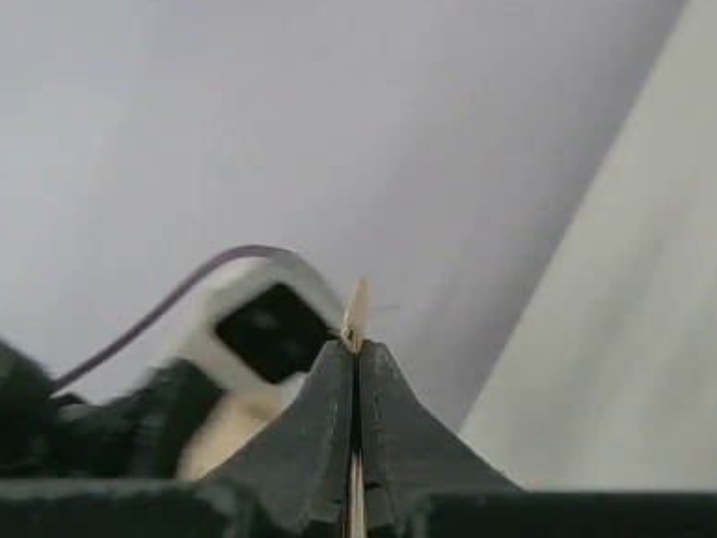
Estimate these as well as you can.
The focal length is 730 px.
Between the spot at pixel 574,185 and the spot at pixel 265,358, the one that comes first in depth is the spot at pixel 265,358.
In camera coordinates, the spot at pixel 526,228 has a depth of 0.748 m.
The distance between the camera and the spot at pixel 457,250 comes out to 0.750 m.
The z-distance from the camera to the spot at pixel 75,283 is 0.737 m.
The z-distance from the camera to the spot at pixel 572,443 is 0.535 m.
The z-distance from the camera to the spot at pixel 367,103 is 0.709 m.
